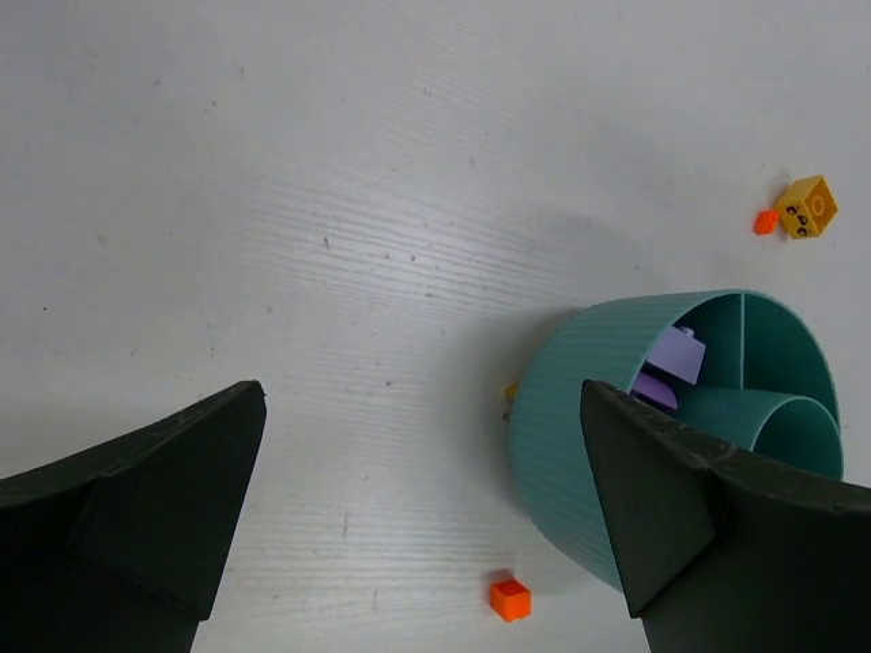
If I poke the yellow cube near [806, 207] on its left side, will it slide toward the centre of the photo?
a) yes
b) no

b

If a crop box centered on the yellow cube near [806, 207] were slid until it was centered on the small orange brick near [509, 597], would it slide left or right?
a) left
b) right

a

